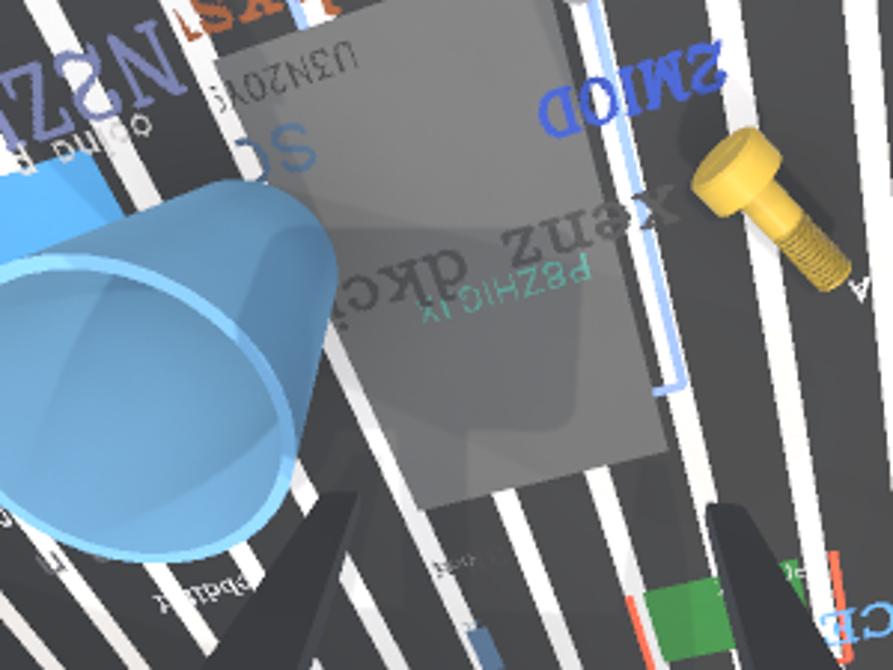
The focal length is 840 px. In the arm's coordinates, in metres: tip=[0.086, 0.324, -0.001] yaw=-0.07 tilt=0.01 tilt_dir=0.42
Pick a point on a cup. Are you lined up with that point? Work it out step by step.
Cup: at (141, 373)
Spot straight below the gripper: (535, 329)
Offset right in the image ~ -0.108 m
Offset up in the image ~ 0.001 m
Image right, in the arm's axes = (cos(yaw), sin(yaw)) = (cos(-0.07), sin(-0.07)) = (0.998, -0.070)
Image up, in the arm's axes = (-sin(yaw), cos(yaw)) = (0.070, 0.998)
Move = offset right * image right + offset up * image up = -0.108 * (0.998, -0.070) + 0.001 * (0.070, 0.998) = (-0.108, 0.009) m
Target = tip + move = (0.086, 0.324) + (-0.108, 0.009) = (-0.022, 0.333) m
Distance to move = sqrt((-0.108)**2 + 0.009**2) = 0.108 m
Lined up (within 0.02 m)? 0.108 >= 0.02, so no
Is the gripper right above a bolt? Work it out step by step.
Bolt: at (751, 189)
Spot straight below the gripper: (535, 329)
Offset right in the image ~ 0.055 m
Offset up in the image ~ 0.052 m
Image right, in the arm's axes = (cos(yaw), sin(yaw)) = (cos(-0.07), sin(-0.07)) = (0.998, -0.070)
Image up, in the arm's axes = (-sin(yaw), cos(yaw)) = (0.070, 0.998)
Move = offset right * image right + offset up * image up = 0.055 * (0.998, -0.070) + 0.052 * (0.070, 0.998) = (0.059, 0.048) m
Target = tip + move = (0.086, 0.324) + (0.059, 0.048) = (0.145, 0.372) m
Distance to move = sqrt(0.059**2 + 0.048**2) = 0.076 m
Lined up (within 0.02 m)? 0.076 >= 0.02, so no
